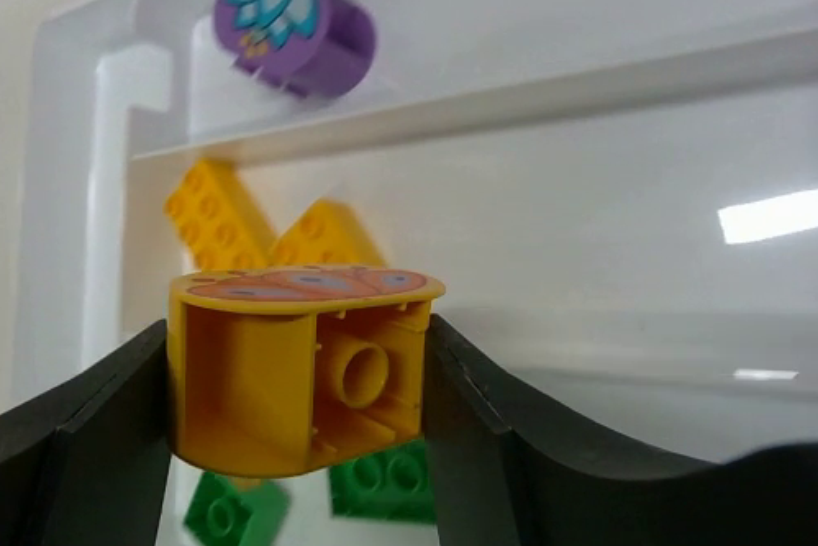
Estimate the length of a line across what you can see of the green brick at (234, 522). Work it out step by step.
Actual size ≈ 3.6 cm
Endpoints: (191, 505), (274, 539)
Size in pixels = sqrt((274 - 191)^2 + (539 - 505)^2) = 90 px
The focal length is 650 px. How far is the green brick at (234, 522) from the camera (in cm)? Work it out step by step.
Distance from the camera = focal length * actual size / size in pixels = 650 * 3.6 / 90 = 26.0 cm
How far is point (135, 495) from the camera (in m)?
0.107
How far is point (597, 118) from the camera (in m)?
0.198
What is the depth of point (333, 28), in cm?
23.0
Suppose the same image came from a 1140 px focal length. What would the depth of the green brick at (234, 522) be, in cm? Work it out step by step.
Distance from the camera = focal length * actual size / size in pixels = 1140 * 3.6 / 90 = 45.6 cm
